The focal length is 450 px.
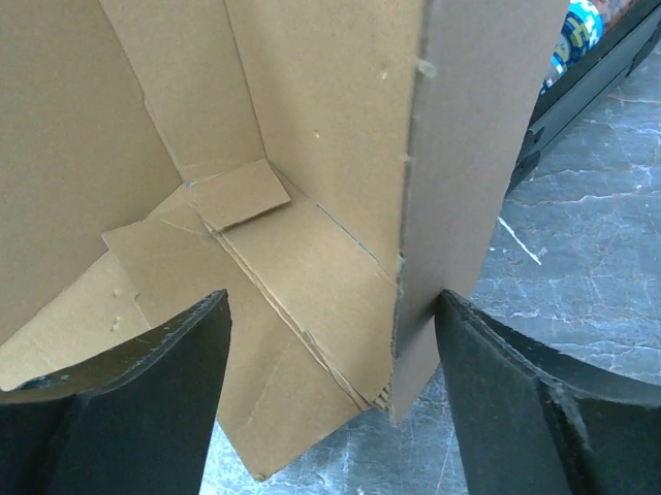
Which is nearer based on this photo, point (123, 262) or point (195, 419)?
point (195, 419)

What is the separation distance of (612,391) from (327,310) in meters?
0.175

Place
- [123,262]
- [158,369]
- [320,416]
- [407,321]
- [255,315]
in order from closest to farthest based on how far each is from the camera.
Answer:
[158,369], [407,321], [320,416], [255,315], [123,262]

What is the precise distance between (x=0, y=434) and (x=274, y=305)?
0.190 m

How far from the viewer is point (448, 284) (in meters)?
0.150

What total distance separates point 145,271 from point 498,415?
0.710ft

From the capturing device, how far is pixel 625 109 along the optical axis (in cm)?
30.4

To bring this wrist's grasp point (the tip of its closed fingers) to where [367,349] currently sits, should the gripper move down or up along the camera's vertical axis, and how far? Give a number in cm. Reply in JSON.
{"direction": "down", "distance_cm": 3.4}

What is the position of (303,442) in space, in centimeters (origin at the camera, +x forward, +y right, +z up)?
(20.0, -1.2, -8.8)

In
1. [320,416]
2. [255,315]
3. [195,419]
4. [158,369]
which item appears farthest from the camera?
[255,315]

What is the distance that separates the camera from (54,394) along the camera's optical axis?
6.5 cm

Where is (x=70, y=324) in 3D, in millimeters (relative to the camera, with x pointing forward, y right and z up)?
(249, -145, -43)

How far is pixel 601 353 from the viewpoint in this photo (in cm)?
22.4

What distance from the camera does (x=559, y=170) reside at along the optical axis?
285 mm

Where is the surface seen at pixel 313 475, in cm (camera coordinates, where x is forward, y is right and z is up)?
(21.3, -0.8, -11.0)

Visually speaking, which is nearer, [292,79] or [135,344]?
[135,344]

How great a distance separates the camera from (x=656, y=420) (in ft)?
0.153

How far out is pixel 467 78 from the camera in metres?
0.098

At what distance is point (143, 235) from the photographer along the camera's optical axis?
26.5 centimetres

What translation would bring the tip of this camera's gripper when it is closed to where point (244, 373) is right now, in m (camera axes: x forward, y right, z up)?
(0.068, -0.042, -0.044)

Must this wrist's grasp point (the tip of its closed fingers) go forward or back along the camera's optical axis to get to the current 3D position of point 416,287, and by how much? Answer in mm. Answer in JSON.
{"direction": "back", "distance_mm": 20}

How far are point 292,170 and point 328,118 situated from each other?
0.221ft

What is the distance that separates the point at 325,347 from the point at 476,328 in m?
0.128

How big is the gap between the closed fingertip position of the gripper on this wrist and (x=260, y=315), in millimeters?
96

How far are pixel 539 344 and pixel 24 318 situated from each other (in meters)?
0.261

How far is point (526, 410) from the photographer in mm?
79

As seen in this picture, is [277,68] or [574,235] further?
[574,235]
